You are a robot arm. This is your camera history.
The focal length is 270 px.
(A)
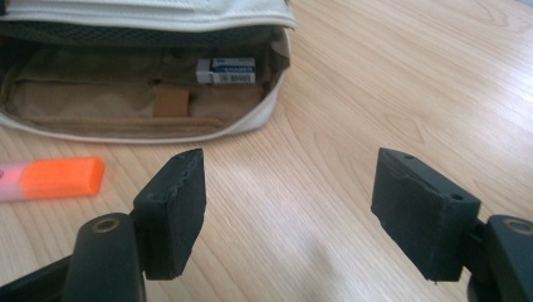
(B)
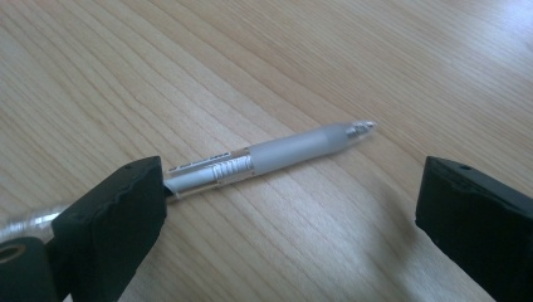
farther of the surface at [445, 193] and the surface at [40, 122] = surface at [40, 122]
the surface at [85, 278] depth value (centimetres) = 6
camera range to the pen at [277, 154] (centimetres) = 10
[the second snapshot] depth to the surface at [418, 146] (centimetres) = 12
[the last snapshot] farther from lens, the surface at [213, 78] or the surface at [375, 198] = surface at [213, 78]
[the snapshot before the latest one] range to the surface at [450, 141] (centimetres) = 18
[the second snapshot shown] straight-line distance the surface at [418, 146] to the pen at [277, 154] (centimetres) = 6
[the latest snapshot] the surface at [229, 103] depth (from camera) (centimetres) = 12
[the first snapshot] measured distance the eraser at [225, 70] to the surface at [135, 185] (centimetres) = 10
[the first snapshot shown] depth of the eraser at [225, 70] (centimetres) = 20
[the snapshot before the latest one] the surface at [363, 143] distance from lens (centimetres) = 18
